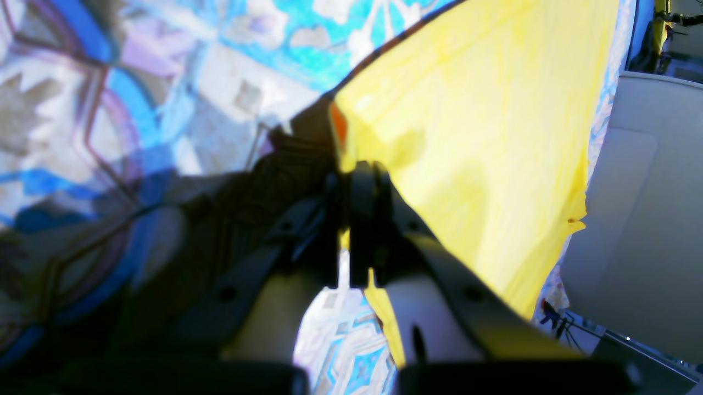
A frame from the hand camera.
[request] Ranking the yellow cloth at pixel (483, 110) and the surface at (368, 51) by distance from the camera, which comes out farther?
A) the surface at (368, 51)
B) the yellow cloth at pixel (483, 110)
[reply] B) the yellow cloth at pixel (483, 110)
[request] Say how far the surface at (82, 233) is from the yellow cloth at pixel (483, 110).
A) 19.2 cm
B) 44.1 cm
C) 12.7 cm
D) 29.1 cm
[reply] A) 19.2 cm
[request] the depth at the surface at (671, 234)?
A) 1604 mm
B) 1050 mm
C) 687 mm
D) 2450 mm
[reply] C) 687 mm
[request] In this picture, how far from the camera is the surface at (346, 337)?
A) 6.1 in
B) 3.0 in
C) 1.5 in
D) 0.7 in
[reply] A) 6.1 in
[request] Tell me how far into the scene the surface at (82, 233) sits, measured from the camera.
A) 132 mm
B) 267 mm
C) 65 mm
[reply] C) 65 mm
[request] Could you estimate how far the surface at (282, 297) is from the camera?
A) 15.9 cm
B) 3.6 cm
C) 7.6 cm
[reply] C) 7.6 cm
